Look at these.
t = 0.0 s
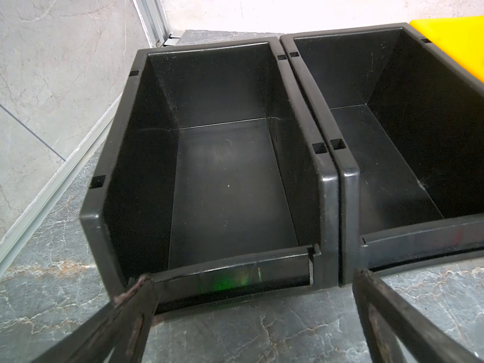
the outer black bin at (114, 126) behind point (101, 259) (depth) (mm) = 24
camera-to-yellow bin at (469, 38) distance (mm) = 177
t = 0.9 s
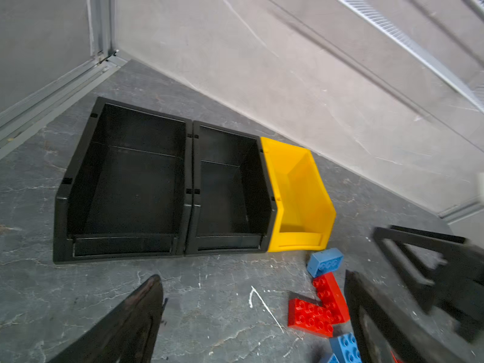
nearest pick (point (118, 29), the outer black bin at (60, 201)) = outer black bin at (60, 201)
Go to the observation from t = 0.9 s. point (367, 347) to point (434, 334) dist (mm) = 513
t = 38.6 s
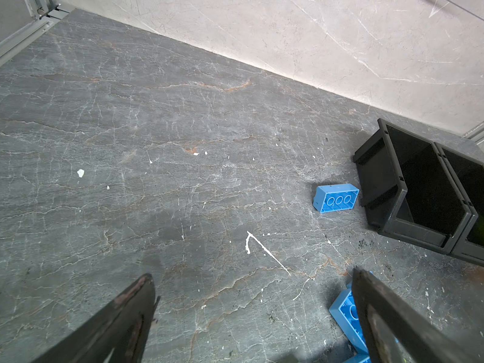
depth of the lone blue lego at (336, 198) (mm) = 285
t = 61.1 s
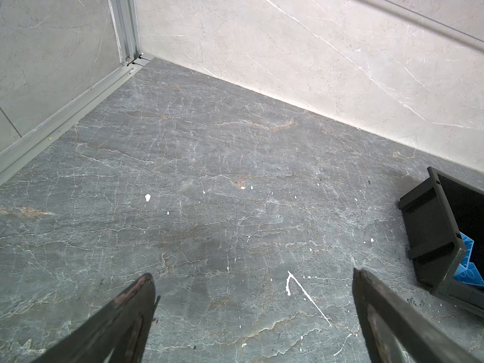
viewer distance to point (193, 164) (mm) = 322
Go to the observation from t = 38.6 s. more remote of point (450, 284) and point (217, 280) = point (450, 284)
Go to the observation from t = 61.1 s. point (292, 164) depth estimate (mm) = 366
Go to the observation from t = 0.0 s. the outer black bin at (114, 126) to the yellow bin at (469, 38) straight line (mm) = 321
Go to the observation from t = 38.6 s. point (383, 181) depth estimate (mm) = 291
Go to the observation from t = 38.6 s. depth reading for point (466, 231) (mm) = 270
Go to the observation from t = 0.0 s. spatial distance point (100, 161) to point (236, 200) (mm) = 102
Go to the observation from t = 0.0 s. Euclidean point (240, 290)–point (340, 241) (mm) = 60
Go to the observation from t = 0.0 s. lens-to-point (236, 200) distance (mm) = 183
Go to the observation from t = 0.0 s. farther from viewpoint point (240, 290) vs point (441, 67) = point (441, 67)
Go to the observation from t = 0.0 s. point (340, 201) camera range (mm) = 100
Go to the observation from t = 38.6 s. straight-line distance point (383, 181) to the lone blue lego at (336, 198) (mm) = 81
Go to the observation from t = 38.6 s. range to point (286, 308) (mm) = 223
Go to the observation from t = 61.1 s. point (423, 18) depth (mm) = 347
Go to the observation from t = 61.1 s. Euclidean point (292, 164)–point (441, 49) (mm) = 383
